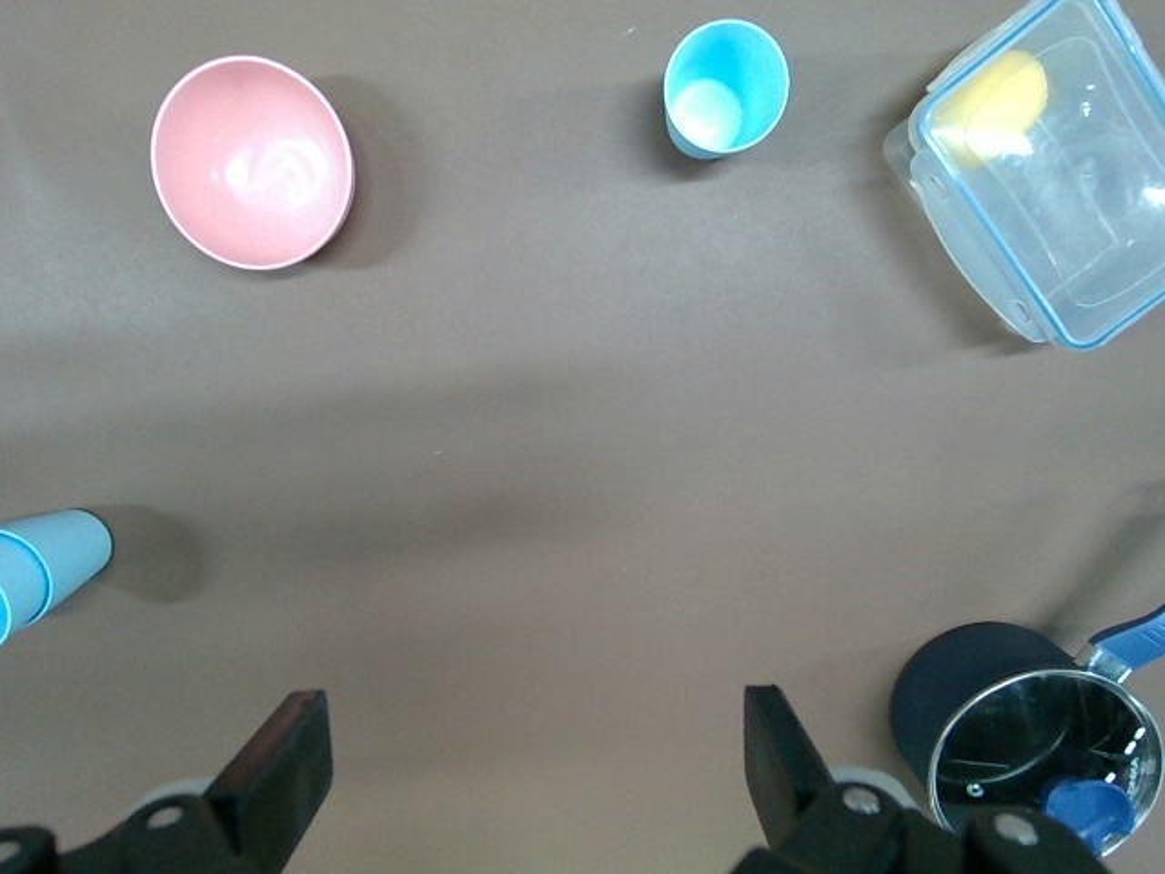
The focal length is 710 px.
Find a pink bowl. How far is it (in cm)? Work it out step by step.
Pixel: (248, 146)
Edges: (182, 233), (321, 94)
Apparent size = √((321 − 182)² + (233 − 94)²) = 197 px
Real size ≈ 13.3 cm
Depth = focal length × real size ÷ apparent size = 710 × 13.3 ÷ 197 = 47.9 cm
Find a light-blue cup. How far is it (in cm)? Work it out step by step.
Pixel: (725, 81)
Edges: (665, 90), (789, 90)
Apparent size = 789 − 665 = 124 px
Real size ≈ 8.4 cm
Depth = focal length × real size ÷ apparent size = 710 × 8.4 ÷ 124 = 48.1 cm
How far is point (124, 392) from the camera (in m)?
0.549
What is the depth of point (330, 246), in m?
0.527
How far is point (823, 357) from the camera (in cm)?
54.0
